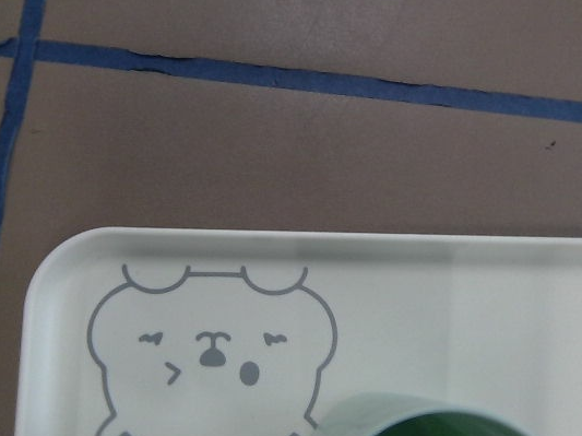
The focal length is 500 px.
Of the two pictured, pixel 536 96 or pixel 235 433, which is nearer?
pixel 235 433

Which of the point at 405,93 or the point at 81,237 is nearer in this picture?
the point at 81,237

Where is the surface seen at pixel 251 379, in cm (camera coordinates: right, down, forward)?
(-1.6, 6.7, 20.7)

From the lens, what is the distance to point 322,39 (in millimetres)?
233

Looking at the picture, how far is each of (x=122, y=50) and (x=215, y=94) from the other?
46 millimetres

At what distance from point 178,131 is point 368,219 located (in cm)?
9.2

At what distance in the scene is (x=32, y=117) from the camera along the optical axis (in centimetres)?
21.9

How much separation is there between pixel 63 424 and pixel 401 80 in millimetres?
205

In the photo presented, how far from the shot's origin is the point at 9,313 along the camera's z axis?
20.6 centimetres

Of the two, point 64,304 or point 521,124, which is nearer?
point 64,304

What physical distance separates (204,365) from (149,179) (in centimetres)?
8.3

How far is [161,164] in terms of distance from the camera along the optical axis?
0.219 meters

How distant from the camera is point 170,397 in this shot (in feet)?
0.667

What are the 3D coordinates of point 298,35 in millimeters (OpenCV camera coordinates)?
(3, -83, 233)

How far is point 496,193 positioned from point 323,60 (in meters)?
0.098

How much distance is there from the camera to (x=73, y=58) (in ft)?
0.735

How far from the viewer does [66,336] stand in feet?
0.666

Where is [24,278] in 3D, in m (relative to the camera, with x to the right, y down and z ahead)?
(-0.112, 0.025, 0.208)

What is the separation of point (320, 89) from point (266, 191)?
0.053 metres

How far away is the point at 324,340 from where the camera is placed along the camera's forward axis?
8.33 inches

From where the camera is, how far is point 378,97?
0.231m
